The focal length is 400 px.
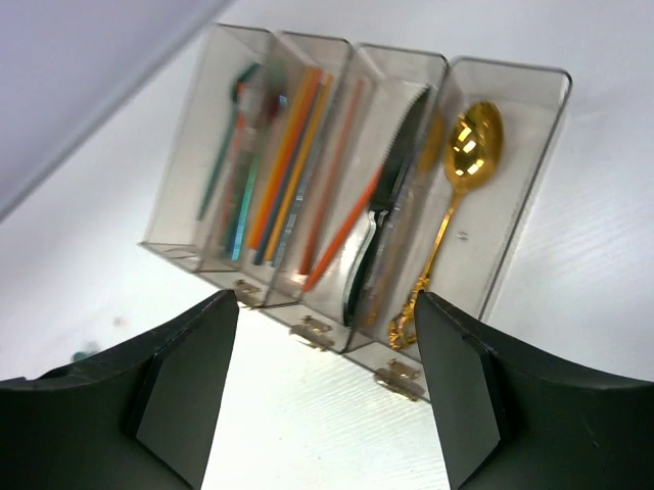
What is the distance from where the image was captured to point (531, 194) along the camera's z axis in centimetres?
29.7

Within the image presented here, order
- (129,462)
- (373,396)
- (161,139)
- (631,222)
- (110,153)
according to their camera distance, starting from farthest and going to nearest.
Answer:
(110,153)
(161,139)
(373,396)
(631,222)
(129,462)

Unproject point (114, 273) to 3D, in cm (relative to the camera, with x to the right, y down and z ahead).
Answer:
(-26.6, 3.8, 51.0)

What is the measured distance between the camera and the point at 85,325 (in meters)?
0.532

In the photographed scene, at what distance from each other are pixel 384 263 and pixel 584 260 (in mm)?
139

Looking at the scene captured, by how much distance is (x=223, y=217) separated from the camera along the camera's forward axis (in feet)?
1.378

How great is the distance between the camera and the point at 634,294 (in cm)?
26.6

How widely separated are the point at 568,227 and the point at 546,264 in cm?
3.1

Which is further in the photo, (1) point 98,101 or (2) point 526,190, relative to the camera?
(1) point 98,101

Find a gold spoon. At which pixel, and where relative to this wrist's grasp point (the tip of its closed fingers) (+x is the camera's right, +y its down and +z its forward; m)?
(459, 195), offset (0.108, -0.059, 0.171)

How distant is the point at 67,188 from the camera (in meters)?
0.571

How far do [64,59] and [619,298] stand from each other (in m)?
0.613

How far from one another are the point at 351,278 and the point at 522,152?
171 mm

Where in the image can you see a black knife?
[380,230]

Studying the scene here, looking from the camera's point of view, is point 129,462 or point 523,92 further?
point 523,92

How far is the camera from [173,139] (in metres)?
0.477

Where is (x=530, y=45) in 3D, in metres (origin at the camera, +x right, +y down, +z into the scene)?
(0.159, -0.152, 0.305)

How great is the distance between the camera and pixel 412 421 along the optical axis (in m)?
0.329

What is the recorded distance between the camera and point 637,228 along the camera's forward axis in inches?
10.50
